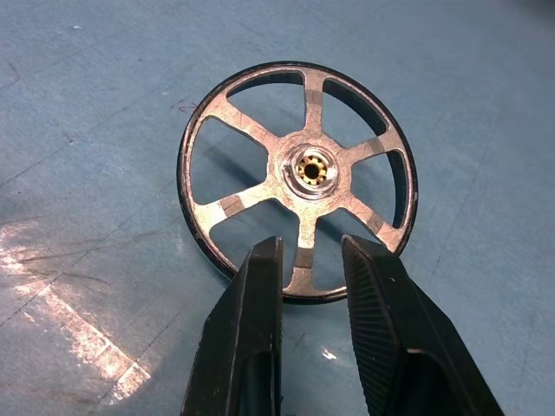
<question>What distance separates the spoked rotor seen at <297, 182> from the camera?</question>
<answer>Approximately 0.113 m</answer>
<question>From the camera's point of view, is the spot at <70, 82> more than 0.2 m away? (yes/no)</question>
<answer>No</answer>
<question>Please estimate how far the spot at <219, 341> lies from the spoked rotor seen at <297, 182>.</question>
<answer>Approximately 0.062 m</answer>
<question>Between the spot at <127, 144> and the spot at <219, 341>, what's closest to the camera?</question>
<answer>The spot at <219, 341></answer>
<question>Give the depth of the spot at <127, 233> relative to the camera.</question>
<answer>Approximately 0.133 m</answer>
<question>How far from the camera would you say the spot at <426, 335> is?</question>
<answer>Approximately 0.062 m</answer>
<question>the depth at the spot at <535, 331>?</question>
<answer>Approximately 0.170 m</answer>
